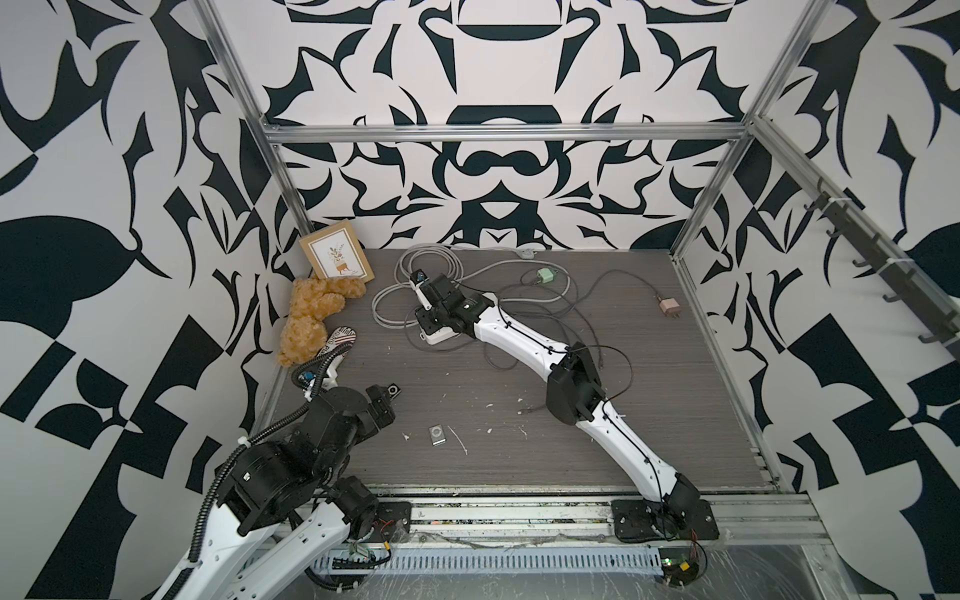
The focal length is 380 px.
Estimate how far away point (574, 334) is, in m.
1.02
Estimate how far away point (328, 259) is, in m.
1.06
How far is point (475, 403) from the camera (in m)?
0.92
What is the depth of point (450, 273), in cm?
115.7
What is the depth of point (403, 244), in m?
1.24
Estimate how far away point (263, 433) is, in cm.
47.7
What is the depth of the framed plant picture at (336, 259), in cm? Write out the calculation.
Endpoints: (313, 270), (360, 248)
Actual span ≈ 14.2 cm
Span in the image = √((360 − 313)² + (270 − 248)²) = 52 px
Distance from the camera = focal length × actual span / span in the image = 380 × 14.2 / 52 = 103.8 cm
